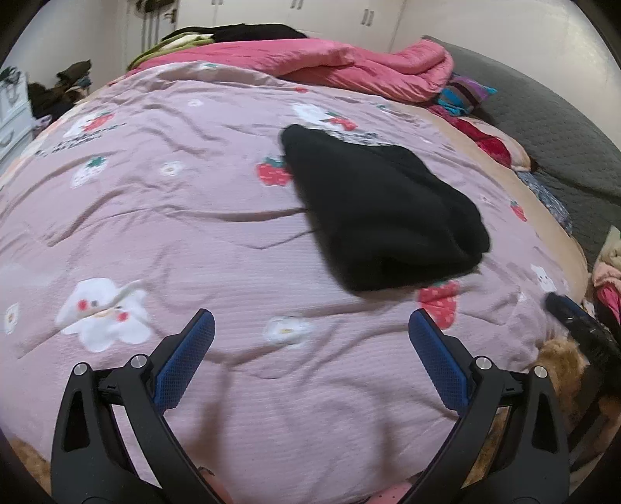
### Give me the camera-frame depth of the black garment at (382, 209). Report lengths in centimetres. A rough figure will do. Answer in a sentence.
The black garment at (382, 209) is at a depth of 20 centimeters.

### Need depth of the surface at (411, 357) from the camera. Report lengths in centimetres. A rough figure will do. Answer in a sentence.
The z-distance from the camera to the surface at (411, 357) is 16 centimeters.

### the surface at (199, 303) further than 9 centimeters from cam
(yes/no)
yes

